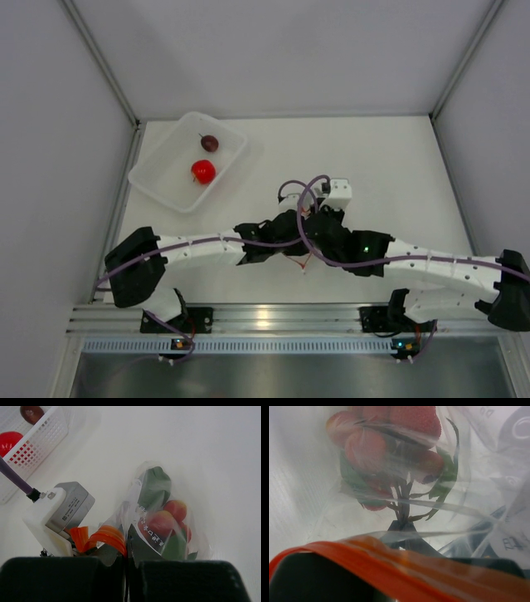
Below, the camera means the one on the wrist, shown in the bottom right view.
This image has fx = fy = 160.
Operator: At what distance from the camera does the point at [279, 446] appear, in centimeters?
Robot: Depth: 15.7 centimeters.
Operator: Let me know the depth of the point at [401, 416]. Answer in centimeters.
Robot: Roughly 21.4 centimeters from the viewpoint.
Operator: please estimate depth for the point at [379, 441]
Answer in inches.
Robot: Close to 8.2 inches.
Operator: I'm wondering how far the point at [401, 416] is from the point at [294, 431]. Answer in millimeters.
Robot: Around 130 millimeters.
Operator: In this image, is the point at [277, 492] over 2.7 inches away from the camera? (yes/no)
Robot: yes
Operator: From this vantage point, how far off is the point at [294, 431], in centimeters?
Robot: It's 16.1 centimeters away.
